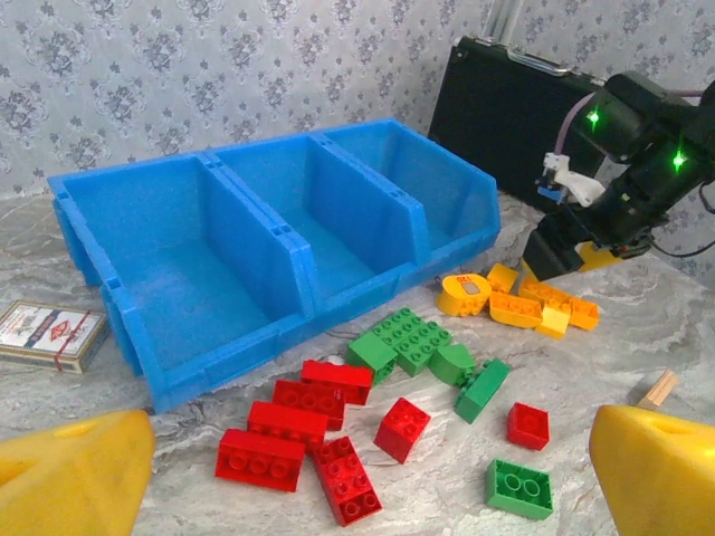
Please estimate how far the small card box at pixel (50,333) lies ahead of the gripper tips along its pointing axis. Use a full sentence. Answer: The gripper's remaining advance to be level with the small card box at pixel (50,333) is 10.1in.
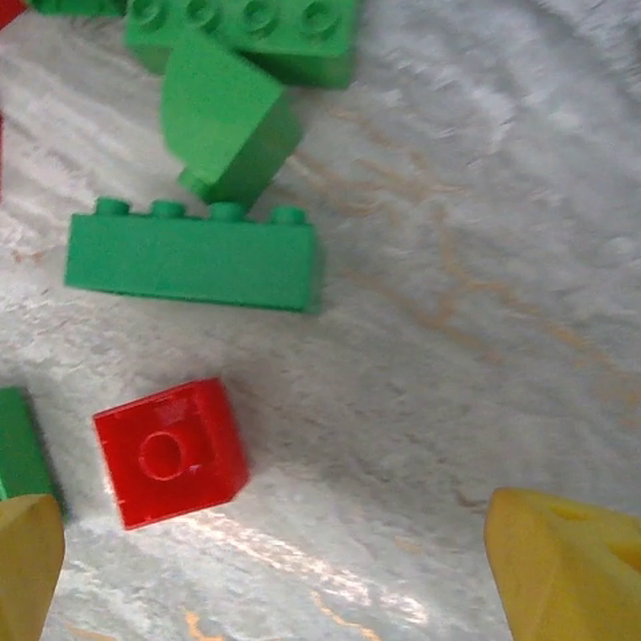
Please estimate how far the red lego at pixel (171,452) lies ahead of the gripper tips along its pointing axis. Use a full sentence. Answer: The gripper's remaining advance to be level with the red lego at pixel (171,452) is 1.6in.
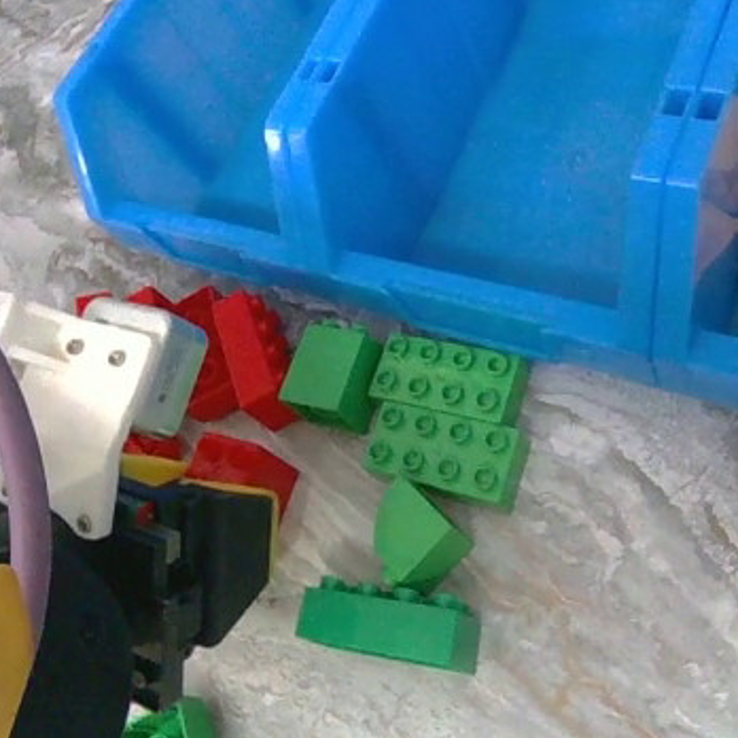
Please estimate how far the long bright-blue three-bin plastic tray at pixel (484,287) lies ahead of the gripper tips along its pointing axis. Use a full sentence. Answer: The gripper's remaining advance to be level with the long bright-blue three-bin plastic tray at pixel (484,287) is 9.1in.
